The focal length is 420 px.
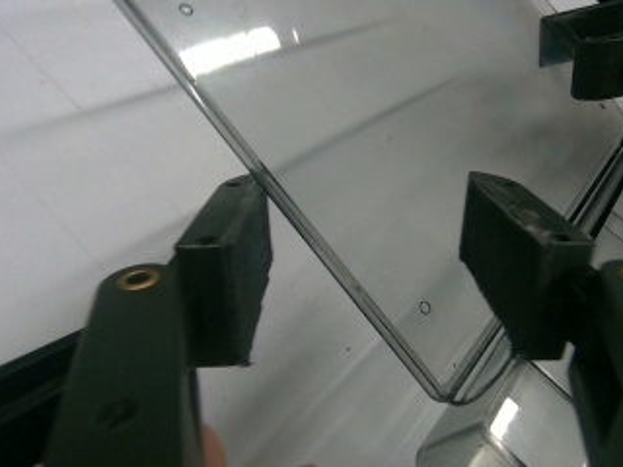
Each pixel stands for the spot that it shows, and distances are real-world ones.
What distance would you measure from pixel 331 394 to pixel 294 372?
0.01 m

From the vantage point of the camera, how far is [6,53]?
6.63 inches

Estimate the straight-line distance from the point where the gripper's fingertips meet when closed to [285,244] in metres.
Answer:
0.05

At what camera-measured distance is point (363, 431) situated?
0.12m

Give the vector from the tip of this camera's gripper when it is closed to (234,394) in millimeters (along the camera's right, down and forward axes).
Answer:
(-34, 49, 11)

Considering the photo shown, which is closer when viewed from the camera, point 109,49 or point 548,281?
point 548,281

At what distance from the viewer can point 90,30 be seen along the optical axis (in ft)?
0.62

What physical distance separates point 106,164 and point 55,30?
77 millimetres

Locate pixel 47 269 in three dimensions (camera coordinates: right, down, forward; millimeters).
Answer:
(-74, 10, 125)

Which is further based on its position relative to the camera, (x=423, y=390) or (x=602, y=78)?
(x=602, y=78)

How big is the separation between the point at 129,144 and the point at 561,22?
0.20 metres

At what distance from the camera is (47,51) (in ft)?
0.57

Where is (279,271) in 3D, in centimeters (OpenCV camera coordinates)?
(-1.0, 1.3, 14.3)

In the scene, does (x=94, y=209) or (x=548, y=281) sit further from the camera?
(x=94, y=209)

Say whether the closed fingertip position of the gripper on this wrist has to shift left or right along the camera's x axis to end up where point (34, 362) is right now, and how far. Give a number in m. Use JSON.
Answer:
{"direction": "left", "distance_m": 0.052}

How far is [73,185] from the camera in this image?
0.14 metres

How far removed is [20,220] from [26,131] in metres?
0.04

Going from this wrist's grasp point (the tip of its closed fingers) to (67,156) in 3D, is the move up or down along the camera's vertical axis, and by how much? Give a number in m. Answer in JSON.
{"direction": "up", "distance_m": 0.021}

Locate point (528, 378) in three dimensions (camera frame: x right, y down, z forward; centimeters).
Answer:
(7.6, 5.1, 14.2)

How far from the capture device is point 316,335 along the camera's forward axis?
0.437ft

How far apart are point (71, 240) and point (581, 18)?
0.764 ft

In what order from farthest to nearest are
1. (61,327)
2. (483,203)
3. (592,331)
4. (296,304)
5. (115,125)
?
(115,125), (296,304), (61,327), (483,203), (592,331)

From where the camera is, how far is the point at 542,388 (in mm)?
141

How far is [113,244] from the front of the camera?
0.14 meters

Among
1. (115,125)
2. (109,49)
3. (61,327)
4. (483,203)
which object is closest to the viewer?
(483,203)

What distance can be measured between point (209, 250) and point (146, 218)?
82 millimetres

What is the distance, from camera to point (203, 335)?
7.2 centimetres
